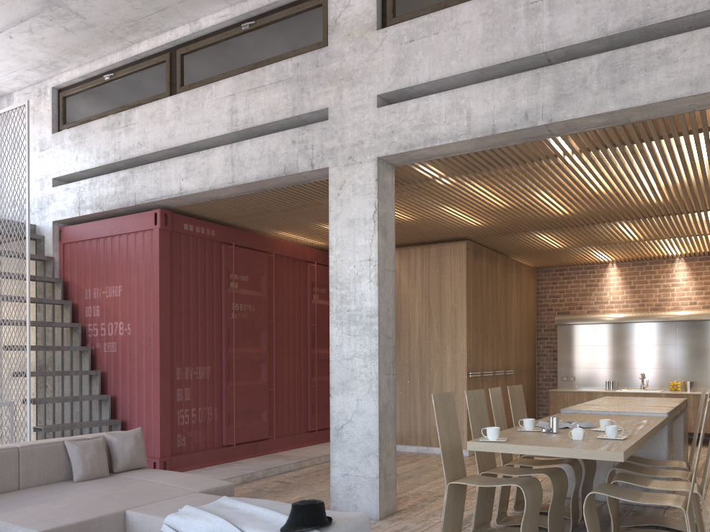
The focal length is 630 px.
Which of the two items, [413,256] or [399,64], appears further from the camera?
[413,256]

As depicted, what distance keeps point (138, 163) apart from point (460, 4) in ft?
13.8

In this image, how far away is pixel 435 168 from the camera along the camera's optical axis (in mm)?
6292

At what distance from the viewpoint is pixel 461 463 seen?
15.5ft

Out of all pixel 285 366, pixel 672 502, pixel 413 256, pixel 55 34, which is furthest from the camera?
pixel 413 256

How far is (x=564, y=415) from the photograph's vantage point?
6.08 m

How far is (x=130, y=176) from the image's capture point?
301 inches

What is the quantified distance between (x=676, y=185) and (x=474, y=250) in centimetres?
343

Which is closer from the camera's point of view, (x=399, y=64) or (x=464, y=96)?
(x=464, y=96)

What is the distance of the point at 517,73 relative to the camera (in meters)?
5.26

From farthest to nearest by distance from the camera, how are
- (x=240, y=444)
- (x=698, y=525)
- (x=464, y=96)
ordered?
(x=240, y=444) → (x=464, y=96) → (x=698, y=525)

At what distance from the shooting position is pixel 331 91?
6218 millimetres

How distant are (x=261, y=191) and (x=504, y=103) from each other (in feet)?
9.21

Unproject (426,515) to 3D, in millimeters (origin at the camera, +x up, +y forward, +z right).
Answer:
(-2285, 5564, 659)

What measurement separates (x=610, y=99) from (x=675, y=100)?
43 centimetres

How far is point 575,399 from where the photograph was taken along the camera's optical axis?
11.1 metres

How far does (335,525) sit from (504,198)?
482 centimetres

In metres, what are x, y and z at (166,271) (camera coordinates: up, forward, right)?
(-0.07, 7.46, -2.20)

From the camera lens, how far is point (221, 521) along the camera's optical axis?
359cm

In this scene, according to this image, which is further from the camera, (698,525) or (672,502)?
(698,525)

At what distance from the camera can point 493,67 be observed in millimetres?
5423

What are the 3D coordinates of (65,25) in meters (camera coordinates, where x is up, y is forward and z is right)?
(2.60, 7.40, -3.18)

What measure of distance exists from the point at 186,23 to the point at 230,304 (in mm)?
3260
